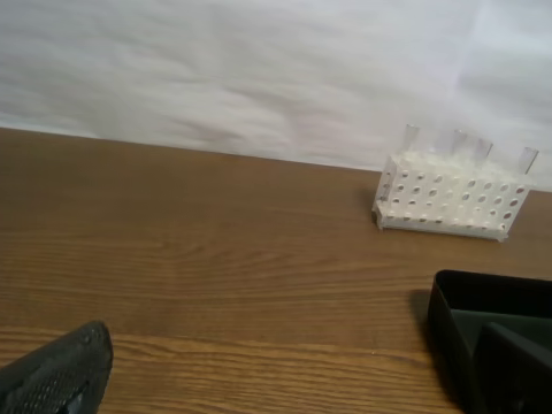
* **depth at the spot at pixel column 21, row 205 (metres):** 0.437
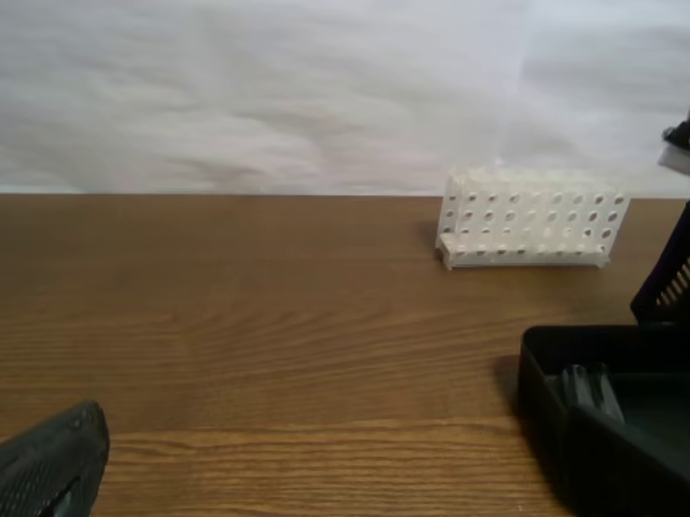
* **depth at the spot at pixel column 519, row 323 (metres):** 0.415
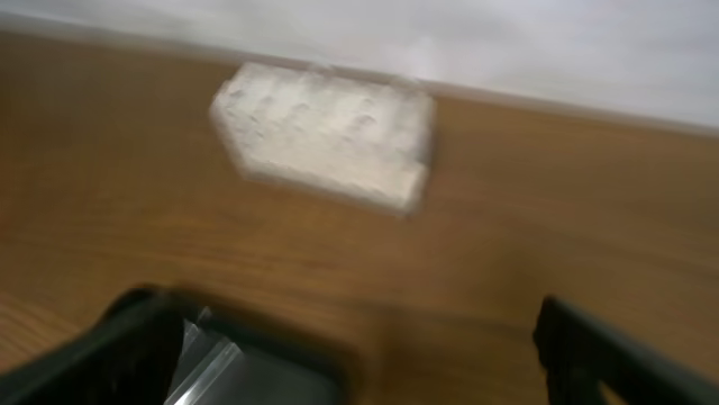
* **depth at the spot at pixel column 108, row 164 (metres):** 0.416
